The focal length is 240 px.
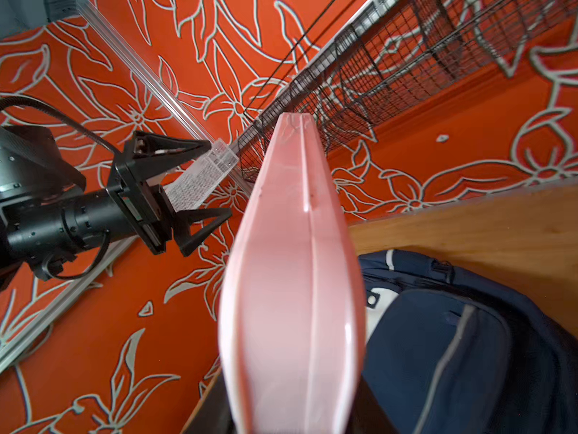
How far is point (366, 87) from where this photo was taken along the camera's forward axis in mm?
476

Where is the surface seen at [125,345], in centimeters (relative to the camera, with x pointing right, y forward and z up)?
(-42.8, 64.7, -31.4)

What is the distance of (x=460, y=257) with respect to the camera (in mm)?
431

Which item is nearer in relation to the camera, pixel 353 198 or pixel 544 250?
pixel 544 250

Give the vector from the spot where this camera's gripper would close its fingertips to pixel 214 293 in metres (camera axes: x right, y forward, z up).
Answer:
(-0.244, 0.708, -0.185)

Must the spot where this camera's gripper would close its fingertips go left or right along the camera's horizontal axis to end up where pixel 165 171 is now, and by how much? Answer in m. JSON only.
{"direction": "left", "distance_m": 0.121}

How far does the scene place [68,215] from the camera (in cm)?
24.1

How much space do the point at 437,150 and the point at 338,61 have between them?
0.860ft

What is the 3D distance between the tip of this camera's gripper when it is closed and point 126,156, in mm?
221

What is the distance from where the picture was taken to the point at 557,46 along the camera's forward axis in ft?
1.05

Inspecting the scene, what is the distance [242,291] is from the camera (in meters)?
0.06

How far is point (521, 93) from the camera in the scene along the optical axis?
0.37 metres

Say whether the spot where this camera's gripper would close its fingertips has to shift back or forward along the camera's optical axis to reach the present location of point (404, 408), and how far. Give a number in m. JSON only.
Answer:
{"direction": "forward", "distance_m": 0.158}

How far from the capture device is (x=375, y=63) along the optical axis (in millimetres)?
436

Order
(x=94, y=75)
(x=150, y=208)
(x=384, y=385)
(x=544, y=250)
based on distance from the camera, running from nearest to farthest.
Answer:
(x=150, y=208) < (x=384, y=385) < (x=544, y=250) < (x=94, y=75)

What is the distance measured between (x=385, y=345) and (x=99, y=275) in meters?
0.69

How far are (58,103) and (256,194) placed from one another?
0.87m

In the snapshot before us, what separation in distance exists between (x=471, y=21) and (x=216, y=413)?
482 millimetres

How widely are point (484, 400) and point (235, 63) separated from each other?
68.5cm

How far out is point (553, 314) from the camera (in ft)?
0.98

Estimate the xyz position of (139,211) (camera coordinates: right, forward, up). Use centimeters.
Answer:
(-15.1, 24.5, 0.6)

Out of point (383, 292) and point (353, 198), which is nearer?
point (383, 292)

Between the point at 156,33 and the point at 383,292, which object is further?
the point at 156,33

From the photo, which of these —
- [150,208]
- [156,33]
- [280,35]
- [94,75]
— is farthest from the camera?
[94,75]

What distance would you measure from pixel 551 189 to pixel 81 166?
1.02 meters

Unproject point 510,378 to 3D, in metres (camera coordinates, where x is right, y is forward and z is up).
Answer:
(0.191, 0.212, -0.130)

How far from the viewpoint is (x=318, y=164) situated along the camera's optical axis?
0.09 m
